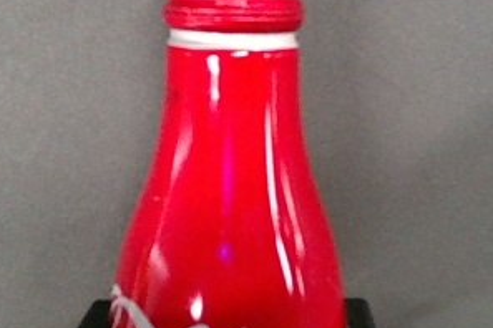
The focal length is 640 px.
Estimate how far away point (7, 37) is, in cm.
15.1
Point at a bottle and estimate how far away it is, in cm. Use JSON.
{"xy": [226, 297], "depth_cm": 12.1}
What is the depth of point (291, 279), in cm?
12.5
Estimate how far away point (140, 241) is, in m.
0.128
